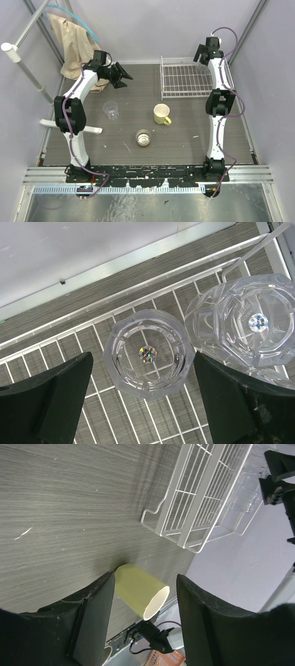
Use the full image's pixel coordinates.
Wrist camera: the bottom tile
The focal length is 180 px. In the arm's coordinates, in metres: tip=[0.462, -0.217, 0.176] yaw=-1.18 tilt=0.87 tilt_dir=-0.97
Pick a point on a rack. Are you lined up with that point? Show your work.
Rack: pixel (198, 495)
Spot straight below the gripper: (50, 513)
Offset right in the picture: about 0.190 m
Offset up in the picture: about -0.006 m, ignoring height (the point only appears above the landing spot because of the viewpoint)
Picture right, in the arm's axes = (cos(yaw), sin(yaw)) = (cos(-1.18), sin(-1.18)) = (0.381, -0.925)
Picture up, in the arm's axes = (-sin(yaw), cos(yaw)) = (0.925, 0.381)
Move = offset right * picture right + offset up * picture up = 0.190 * (0.381, -0.925) + (-0.006) * (0.925, 0.381) = (0.067, -0.178) m
Goal = tip + move = (0.462, -0.217) + (0.067, -0.178) = (0.529, -0.395) m
Length of the move = sqrt(0.067^2 + (-0.178)^2) = 0.190 m
Lined up (within 0.02 m)? 0.190 >= 0.02, so no
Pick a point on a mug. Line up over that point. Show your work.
Mug: pixel (141, 591)
Spot straight below the gripper: (50, 513)
Offset right in the picture: about 0.079 m
Offset up in the picture: about -0.166 m
Picture right, in the arm's axes = (cos(yaw), sin(yaw)) = (cos(-1.18), sin(-1.18)) = (0.381, -0.925)
Picture up, in the arm's axes = (-sin(yaw), cos(yaw)) = (0.925, 0.381)
Move = offset right * picture right + offset up * picture up = 0.079 * (0.381, -0.925) + (-0.166) * (0.925, 0.381) = (-0.123, -0.136) m
Goal = tip + move = (0.462, -0.217) + (-0.123, -0.136) = (0.339, -0.353) m
Length of the move = sqrt((-0.123)^2 + (-0.136)^2) = 0.183 m
Lined up already (within 0.02 m)? 0.183 >= 0.02, so no
